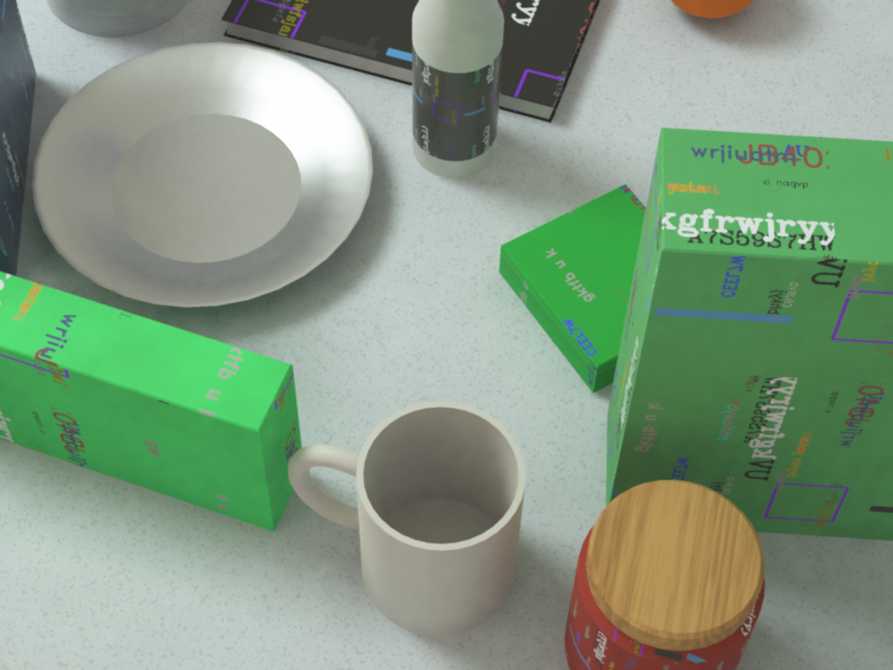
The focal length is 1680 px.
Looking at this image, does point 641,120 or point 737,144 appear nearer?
point 737,144

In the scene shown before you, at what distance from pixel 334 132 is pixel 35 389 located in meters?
0.242

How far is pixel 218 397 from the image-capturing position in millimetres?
735

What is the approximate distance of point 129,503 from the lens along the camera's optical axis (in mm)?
813

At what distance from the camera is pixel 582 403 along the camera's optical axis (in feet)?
2.784

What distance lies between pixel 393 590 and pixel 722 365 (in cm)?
18.1

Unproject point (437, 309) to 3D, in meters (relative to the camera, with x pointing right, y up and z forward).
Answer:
(-0.004, 0.013, 0.879)

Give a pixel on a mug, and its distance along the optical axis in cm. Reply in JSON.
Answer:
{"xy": [429, 499], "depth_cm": 81.3}

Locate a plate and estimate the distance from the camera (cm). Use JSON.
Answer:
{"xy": [202, 174], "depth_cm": 92.1}

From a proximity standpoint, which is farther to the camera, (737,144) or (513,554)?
(513,554)

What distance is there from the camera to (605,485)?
823 millimetres

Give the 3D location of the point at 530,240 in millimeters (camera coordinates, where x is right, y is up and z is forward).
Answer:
(44, 49, 873)

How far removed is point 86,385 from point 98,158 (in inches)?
8.28

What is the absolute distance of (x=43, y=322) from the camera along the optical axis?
755 millimetres

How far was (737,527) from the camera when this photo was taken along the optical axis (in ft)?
2.303

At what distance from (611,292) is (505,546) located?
0.586ft

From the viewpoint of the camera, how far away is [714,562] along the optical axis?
2.273 ft

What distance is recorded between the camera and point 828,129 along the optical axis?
0.951 metres

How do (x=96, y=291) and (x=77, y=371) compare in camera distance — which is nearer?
(x=77, y=371)
